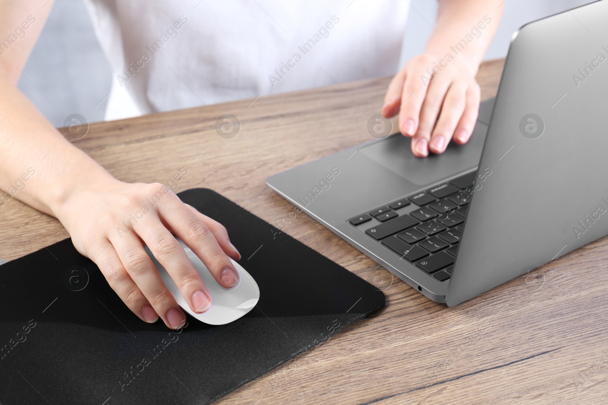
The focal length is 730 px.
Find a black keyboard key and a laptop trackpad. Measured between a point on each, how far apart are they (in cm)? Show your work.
Black keyboard key: pixel (391, 227), depth ~ 62.6 cm
Laptop trackpad: pixel (431, 164), depth ~ 74.4 cm
Offset in the image plane ~ 8.2 cm
Depth offset = 74.4 - 62.6 = 11.8 cm
Total distance = sqrt(offset in the image plane**2 + depth offset**2) = sqrt(8.2**2 + 11.8**2) = 14.4 cm
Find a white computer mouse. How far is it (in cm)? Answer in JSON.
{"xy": [219, 294], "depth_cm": 54.7}
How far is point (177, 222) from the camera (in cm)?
57.7
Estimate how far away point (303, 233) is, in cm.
64.7
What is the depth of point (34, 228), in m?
0.65
